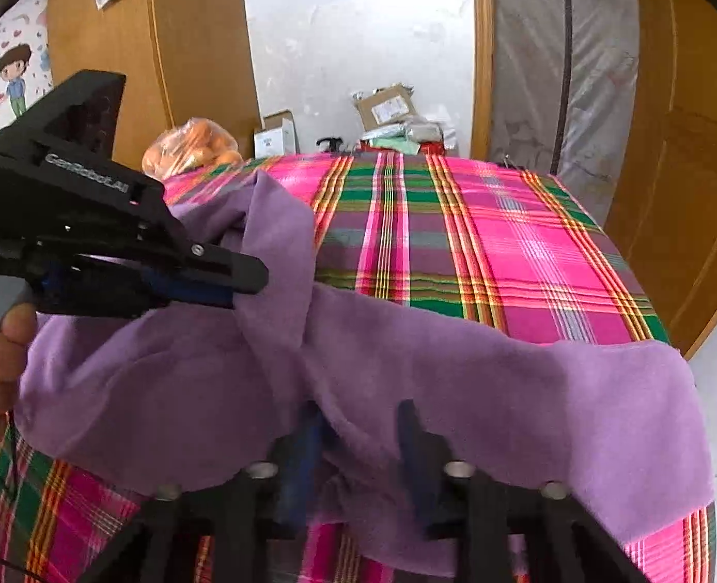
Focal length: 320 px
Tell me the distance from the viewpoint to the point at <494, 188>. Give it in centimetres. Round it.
37 cm.
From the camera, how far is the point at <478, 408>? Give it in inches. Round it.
Estimated at 5 in.
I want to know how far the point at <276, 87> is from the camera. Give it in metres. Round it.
Somewhere near 1.20 m.
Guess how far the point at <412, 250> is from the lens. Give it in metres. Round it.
Maybe 0.26 m.
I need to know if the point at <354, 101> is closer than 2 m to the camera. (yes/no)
yes
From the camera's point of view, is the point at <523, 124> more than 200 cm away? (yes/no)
no
